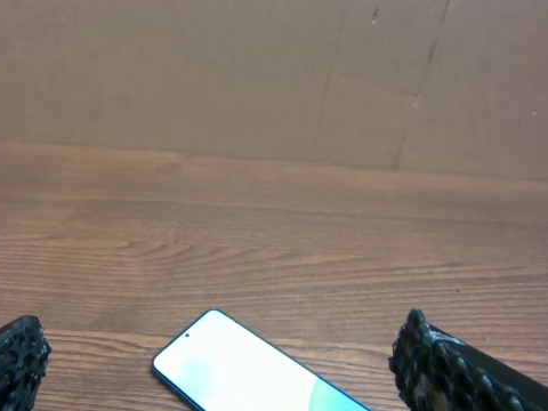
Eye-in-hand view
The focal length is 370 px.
(1) What's the approach distance from the fingertips to the phone near (243,371)?
(1) 0.115 m (2) 0.197 m (3) 0.068 m
Solution: 1
(2) Quick one: lateral offset from the jaws to the phone near (243,371)?
Solution: right 0.012 m
(3) End effector frame, image vertical: up or down toward the phone near (243,371)?
(1) up (2) down
Solution: 2
